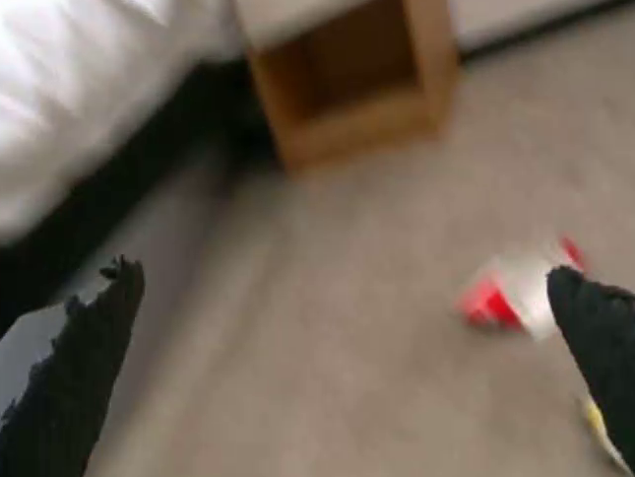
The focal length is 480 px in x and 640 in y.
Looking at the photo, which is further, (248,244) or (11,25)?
(248,244)

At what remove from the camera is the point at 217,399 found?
74.7 cm

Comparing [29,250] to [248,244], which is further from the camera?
[248,244]

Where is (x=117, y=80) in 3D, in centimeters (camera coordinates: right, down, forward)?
(-35.0, -20.7, 83.9)

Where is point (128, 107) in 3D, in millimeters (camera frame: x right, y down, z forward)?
(-345, -177, 873)

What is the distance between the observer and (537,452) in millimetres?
477

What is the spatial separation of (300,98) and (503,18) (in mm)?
530

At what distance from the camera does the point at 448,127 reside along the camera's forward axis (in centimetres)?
108.9

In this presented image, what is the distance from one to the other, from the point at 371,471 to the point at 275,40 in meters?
0.916

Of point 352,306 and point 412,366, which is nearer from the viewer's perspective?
point 412,366

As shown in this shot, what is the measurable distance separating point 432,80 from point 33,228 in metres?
0.805

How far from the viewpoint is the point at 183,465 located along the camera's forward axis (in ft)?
2.207

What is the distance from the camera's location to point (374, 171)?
1.087 m

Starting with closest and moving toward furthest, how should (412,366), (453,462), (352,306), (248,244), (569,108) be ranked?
(453,462) < (412,366) < (352,306) < (569,108) < (248,244)

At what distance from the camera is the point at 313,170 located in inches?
48.78

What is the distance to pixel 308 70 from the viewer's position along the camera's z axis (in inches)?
53.79

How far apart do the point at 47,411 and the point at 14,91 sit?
0.720m

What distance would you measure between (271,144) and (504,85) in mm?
704

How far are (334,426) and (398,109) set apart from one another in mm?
637

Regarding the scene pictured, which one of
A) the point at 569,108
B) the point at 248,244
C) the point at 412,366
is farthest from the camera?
the point at 248,244

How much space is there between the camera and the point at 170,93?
100.8cm

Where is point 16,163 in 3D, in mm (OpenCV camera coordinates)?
(-415, -78, 648)

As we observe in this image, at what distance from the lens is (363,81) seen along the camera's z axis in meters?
1.318
